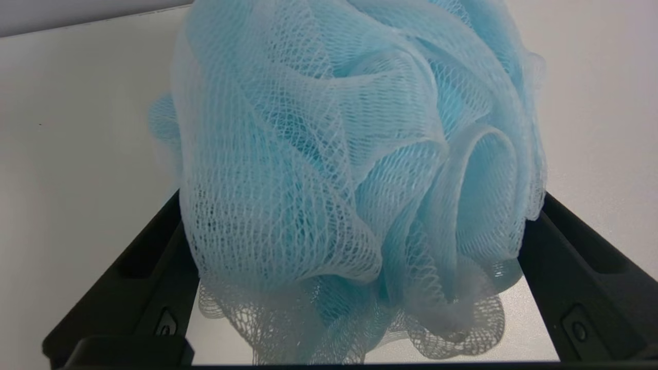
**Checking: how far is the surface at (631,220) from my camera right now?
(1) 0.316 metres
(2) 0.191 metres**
2

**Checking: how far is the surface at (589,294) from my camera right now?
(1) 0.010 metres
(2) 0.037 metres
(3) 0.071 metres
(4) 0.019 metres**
3

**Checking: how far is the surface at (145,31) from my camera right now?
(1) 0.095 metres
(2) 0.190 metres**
2

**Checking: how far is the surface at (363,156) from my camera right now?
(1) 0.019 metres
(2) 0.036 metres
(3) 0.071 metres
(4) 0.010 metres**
3

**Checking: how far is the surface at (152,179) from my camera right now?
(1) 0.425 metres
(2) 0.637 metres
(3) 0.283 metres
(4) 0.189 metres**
4

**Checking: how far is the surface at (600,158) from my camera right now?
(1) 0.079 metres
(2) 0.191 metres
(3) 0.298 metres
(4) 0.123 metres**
2

